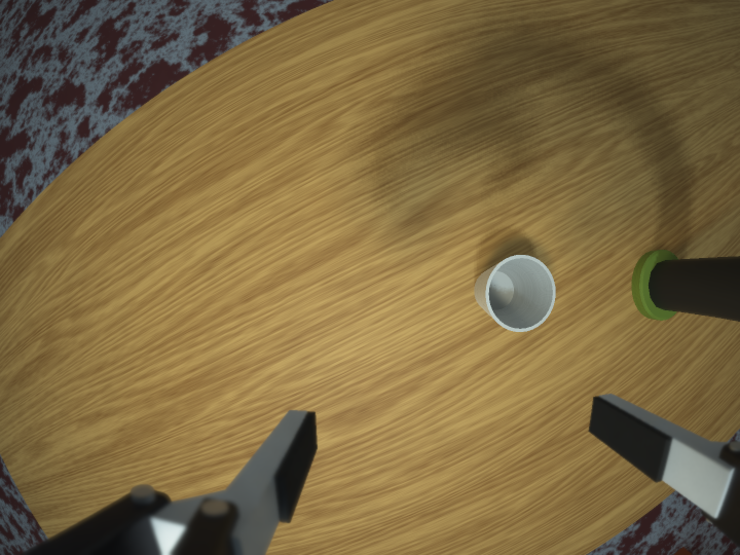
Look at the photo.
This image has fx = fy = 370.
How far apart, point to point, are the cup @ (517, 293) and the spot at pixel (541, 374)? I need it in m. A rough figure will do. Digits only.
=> 0.10
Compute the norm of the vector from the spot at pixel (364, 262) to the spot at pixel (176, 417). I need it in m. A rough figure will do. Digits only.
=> 0.31
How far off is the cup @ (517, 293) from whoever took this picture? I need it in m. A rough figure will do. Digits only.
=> 0.38
